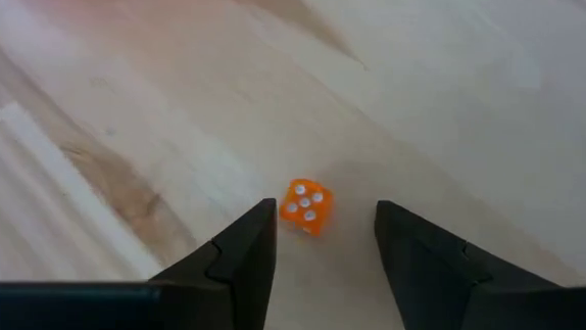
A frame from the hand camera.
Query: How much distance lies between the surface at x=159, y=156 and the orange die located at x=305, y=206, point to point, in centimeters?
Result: ~6.0cm
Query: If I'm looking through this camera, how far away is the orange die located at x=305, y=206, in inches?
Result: Somewhere near 4.4in.
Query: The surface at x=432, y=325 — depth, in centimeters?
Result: Roughly 7.2cm from the viewpoint.
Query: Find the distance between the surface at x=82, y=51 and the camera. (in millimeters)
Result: I'd say 146mm.
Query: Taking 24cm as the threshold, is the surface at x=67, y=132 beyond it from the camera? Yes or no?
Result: no
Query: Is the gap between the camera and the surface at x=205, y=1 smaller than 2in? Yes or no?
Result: no
